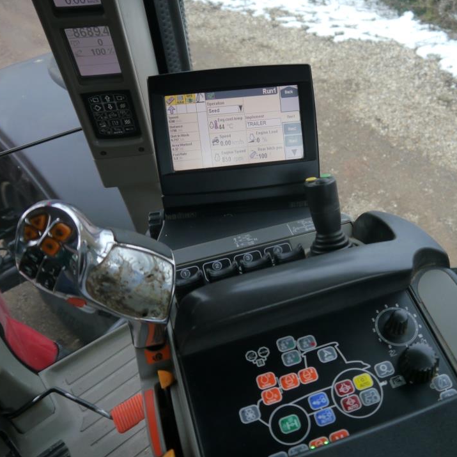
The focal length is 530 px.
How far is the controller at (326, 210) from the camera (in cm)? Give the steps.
Edge pixels: (320, 176), (330, 252)
True size: about 8.5 cm
Size in pixels = sqrt((330 - 320)^2 + (252 - 176)^2) = 77 px
Distance from the camera = focal length * true size / size in pixels = 530 * 8.5 / 77 = 58.5 cm
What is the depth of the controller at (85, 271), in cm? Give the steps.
Edge pixels: (16, 232), (173, 296)
True size: about 15.7 cm
Size in pixels = sqrt((173 - 16)^2 + (296 - 232)^2) = 170 px
Distance from the camera = focal length * true size / size in pixels = 530 * 15.7 / 170 = 48.9 cm
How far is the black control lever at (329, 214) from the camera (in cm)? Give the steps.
Edge pixels: (320, 176), (329, 252)
True size: about 8.5 cm
Size in pixels = sqrt((329 - 320)^2 + (252 - 176)^2) = 77 px
Distance from the camera = focal length * true size / size in pixels = 530 * 8.5 / 77 = 58.5 cm
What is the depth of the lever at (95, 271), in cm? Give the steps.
Edge pixels: (16, 230), (174, 295)
True size: about 15.7 cm
Size in pixels = sqrt((174 - 16)^2 + (295 - 230)^2) = 171 px
Distance from the camera = focal length * true size / size in pixels = 530 * 15.7 / 171 = 48.7 cm
